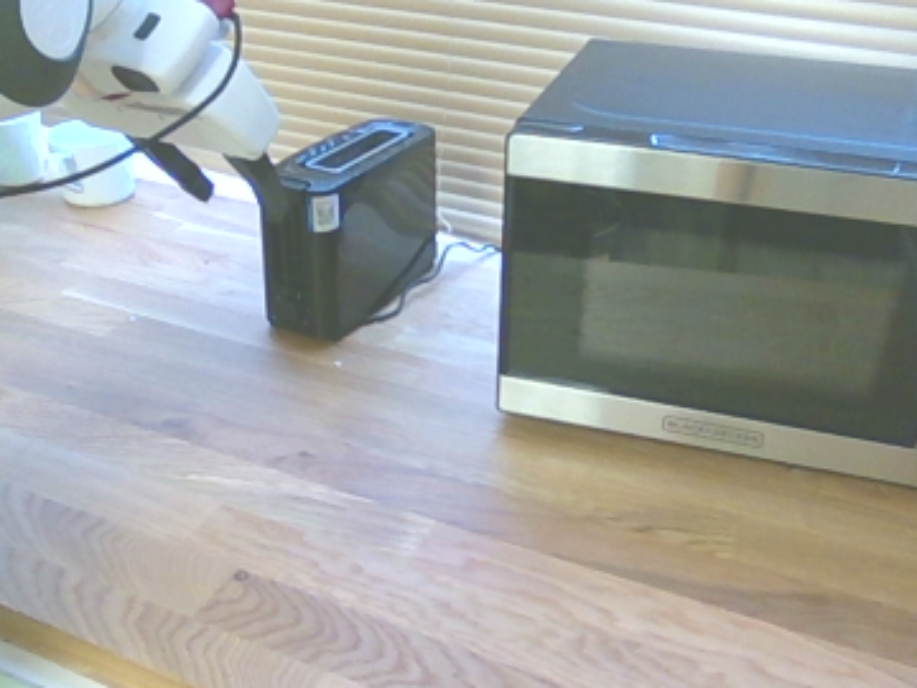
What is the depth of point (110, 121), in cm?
76.0
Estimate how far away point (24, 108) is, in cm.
56.4
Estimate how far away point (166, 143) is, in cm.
79.7
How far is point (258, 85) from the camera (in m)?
0.68
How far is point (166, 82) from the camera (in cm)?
63.1
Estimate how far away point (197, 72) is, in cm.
65.2
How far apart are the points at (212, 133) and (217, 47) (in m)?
0.06
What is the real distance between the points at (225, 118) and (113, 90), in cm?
7.6
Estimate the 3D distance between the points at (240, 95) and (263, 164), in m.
0.09
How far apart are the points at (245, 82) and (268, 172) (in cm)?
10.5
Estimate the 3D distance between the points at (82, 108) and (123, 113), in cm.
4.8
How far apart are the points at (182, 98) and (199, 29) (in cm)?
4.5
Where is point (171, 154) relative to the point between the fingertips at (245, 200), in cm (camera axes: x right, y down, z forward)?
-5.4, -3.3, -2.5
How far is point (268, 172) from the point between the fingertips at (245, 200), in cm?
7.2
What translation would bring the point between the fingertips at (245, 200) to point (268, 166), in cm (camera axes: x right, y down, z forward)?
3.1, -1.5, -6.6
